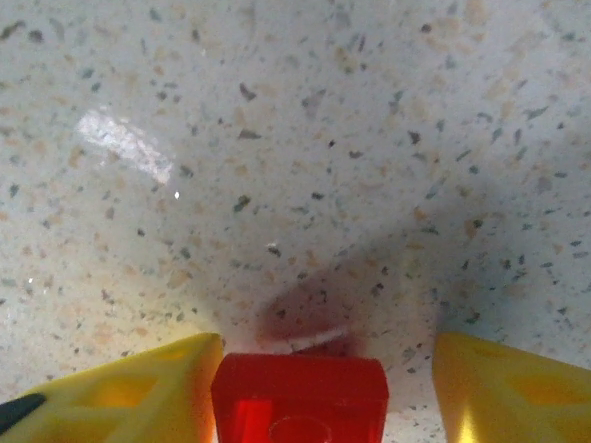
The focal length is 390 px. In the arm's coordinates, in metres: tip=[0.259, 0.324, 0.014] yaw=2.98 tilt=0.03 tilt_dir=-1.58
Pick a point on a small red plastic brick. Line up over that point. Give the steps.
Small red plastic brick: pixel (272, 398)
Where the gripper would land: (327, 352)
Offset right in the picture ≈ -0.010 m
Offset up in the picture ≈ 0.009 m (measured parallel to the ground, though from here the point appears below the landing spot)
Picture right, in the arm's axes = (cos(yaw), sin(yaw)) = (cos(2.98), sin(2.98)) = (-0.987, 0.161)
Picture up, in the arm's axes = (-sin(yaw), cos(yaw)) = (-0.161, -0.987)
Move = offset right × picture right + offset up × picture up = -0.010 × (-0.987, 0.161) + 0.009 × (-0.161, -0.987) = (0.008, -0.010) m
Target = tip + move = (0.259, 0.324) + (0.008, -0.010) = (0.267, 0.314) m
Length of the move = √(0.008² + (-0.010)²) = 0.013 m
Lined up already (within 0.02 m)? 0.013 < 0.02, so yes
